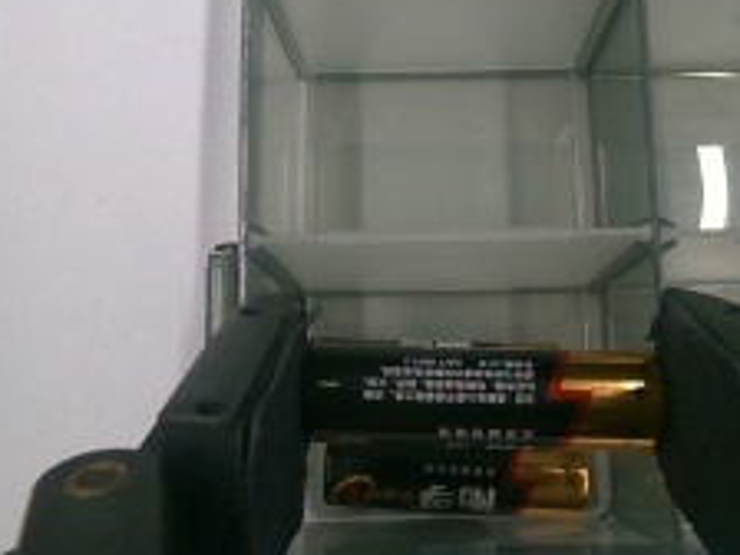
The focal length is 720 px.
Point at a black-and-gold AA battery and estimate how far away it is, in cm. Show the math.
Pixel: (441, 394)
Opposite edges: (304, 390), (661, 401)
Size in pixels = √((661 - 304)² + (401 - 390)²) = 357 px
Real size ≈ 4.2 cm
Distance = focal length × real size / size in pixels = 720 × 4.2 / 357 = 8.5 cm
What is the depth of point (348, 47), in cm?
14.7
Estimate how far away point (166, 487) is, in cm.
6.3
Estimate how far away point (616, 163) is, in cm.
13.9
